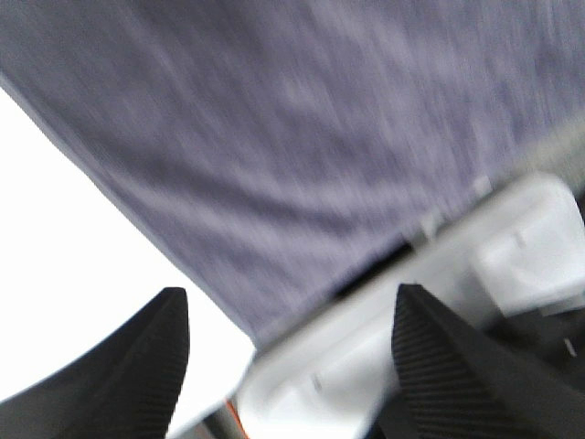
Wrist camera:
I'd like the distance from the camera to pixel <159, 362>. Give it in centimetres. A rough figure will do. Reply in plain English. It's roughly 10 centimeters from the lens.
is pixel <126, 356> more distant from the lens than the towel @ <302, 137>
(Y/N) N
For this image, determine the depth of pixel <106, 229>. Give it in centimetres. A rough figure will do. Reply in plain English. Looks like 27 centimeters.
